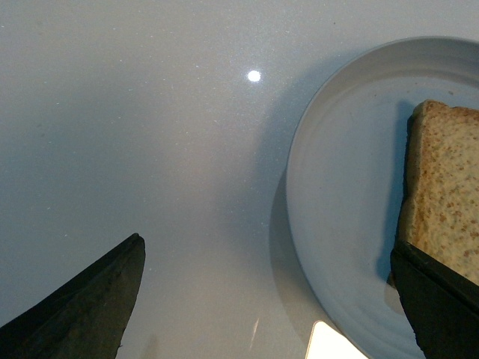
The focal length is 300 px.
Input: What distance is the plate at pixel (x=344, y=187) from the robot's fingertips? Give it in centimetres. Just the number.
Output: 9.9
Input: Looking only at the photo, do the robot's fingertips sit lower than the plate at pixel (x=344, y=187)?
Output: yes
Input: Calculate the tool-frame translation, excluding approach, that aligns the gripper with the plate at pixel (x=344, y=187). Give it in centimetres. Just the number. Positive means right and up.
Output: 5.6, -2.3
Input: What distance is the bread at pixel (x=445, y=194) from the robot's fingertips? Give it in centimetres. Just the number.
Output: 11.8
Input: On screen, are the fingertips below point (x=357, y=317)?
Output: no
